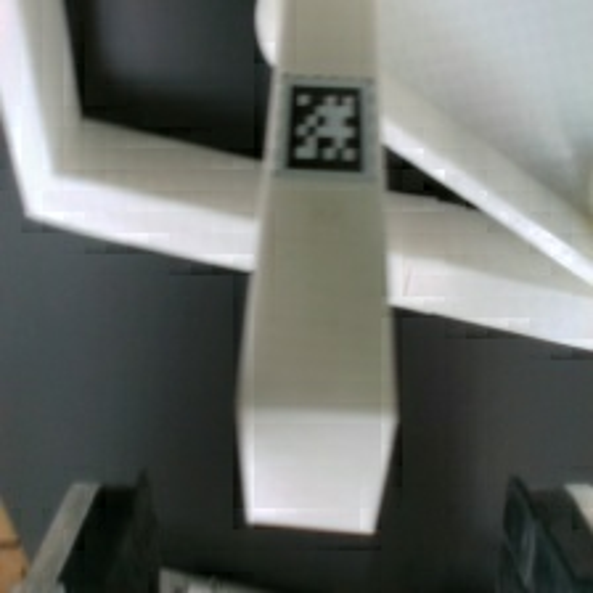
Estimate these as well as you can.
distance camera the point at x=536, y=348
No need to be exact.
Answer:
27 centimetres
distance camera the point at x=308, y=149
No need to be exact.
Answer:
11 centimetres
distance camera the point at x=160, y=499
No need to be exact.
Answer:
40 centimetres
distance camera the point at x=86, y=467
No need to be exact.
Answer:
39 centimetres
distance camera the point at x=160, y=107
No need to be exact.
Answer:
23 centimetres
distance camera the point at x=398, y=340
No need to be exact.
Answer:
28 centimetres
